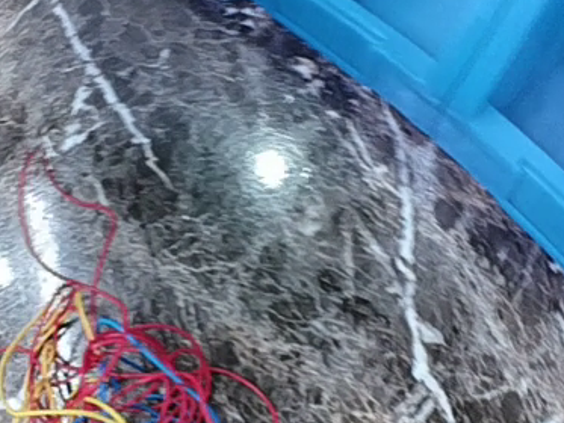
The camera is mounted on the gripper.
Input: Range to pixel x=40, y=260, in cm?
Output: About 24.9 cm.
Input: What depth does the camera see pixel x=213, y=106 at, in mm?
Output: About 275 mm.
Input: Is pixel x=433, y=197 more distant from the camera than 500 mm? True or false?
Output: False.
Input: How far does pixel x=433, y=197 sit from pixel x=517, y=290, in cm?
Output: About 6.1 cm.
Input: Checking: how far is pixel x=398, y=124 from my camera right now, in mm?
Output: About 263 mm.
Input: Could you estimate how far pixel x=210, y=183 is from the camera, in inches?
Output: About 10.1 in.
